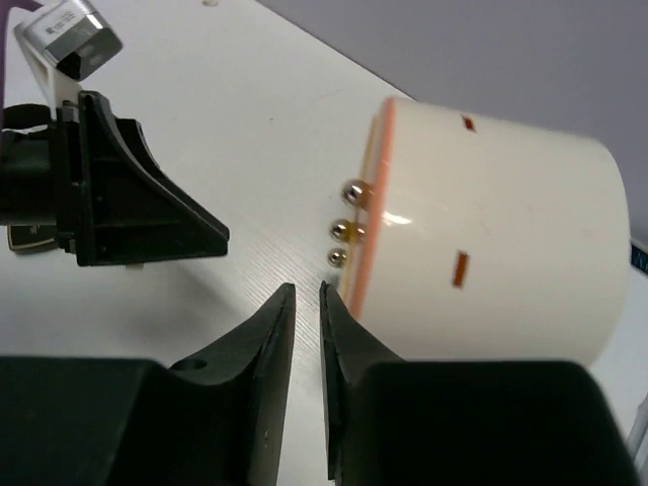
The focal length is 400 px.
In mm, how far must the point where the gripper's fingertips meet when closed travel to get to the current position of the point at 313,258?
353

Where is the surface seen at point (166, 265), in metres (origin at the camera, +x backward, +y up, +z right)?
(-0.490, -0.021, -0.196)

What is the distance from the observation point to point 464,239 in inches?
9.77

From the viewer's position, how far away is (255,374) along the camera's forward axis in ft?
0.234

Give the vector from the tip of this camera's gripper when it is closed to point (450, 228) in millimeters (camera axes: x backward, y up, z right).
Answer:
(-99, 30, 85)

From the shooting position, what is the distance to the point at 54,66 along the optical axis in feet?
0.763

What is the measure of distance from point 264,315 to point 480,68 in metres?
0.512

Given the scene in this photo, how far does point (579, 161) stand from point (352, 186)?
0.162 m

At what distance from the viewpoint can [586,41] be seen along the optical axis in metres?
0.403

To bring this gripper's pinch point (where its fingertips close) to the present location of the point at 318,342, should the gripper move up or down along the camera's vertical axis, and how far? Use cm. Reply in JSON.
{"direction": "down", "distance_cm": 9.3}

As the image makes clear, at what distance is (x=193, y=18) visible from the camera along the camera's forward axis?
2.100 feet

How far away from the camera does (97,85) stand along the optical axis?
0.584 metres

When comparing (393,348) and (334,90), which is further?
(334,90)

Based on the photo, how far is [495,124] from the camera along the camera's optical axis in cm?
29.9

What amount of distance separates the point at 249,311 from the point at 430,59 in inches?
16.32

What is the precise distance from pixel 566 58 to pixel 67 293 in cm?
63.1

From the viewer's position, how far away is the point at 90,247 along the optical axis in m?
0.229

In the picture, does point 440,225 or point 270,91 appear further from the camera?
point 270,91

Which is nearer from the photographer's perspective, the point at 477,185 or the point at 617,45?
the point at 477,185

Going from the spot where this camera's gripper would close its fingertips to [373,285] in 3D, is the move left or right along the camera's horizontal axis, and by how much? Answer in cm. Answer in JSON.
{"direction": "right", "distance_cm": 3.7}

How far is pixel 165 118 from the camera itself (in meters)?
0.569

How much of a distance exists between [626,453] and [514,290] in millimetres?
241

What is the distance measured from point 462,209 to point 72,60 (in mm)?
259

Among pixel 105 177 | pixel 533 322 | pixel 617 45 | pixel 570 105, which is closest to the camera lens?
pixel 105 177

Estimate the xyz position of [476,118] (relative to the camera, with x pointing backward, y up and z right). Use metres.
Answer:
(-0.301, 0.099, 0.116)

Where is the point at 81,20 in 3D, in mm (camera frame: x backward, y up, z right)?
(-236, 137, -146)

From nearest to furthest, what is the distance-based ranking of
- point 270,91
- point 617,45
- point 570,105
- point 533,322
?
point 533,322 < point 617,45 < point 570,105 < point 270,91
